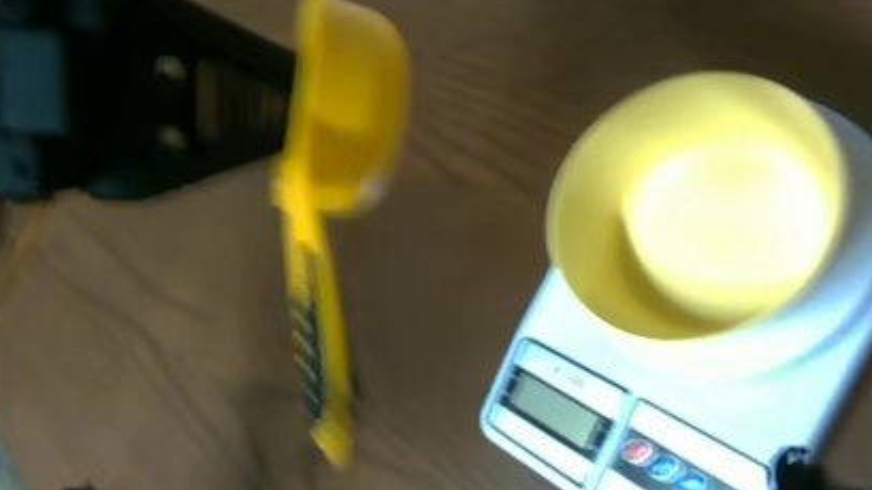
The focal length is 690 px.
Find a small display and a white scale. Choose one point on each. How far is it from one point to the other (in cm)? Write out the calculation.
Small display: pixel (536, 399), depth ~ 37.2 cm
White scale: pixel (653, 422), depth ~ 33.0 cm
Gap in the image plane ~ 4.9 cm
Depth gap = 37.2 - 33.0 = 4.2 cm
Total distance = sqrt(gap in the image plane**2 + depth gap**2) = sqrt(4.9**2 + 4.2**2) = 6.5 cm
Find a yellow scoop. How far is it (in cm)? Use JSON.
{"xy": [350, 99], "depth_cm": 18.5}
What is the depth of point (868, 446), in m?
0.29
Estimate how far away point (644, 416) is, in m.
0.33
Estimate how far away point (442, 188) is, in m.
0.48
